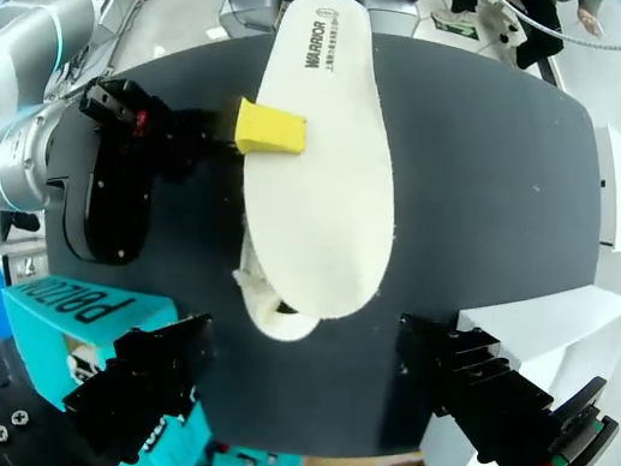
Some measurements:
Operator: How far from the camera would you say the insole at column 322, row 177 is?
Robot: 13.5 cm
Operator: Can you tell how far the spot at pixel column 288, row 426 is from the camera?
Robot: 32.2 cm
Operator: Now find how far the insole at column 322, row 177 is from the spot at pixel column 290, row 388.
Robot: 31.1 cm
Operator: I want to know how far the spot at pixel column 290, row 388 is from the camera.
Robot: 31.4 cm
Operator: Range to the spot at pixel column 237, row 380?
Robot: 31.9 cm
Operator: depth from camera for the spot at pixel column 326, row 155
Robot: 13.6 cm
Operator: Compute the norm of the vector from the spot at pixel column 237, row 380 to the spot at pixel column 279, row 386.
Robot: 6.3 cm
Operator: Tell me the distance between the camera and the spot at pixel column 284, row 393.
Robot: 31.5 cm
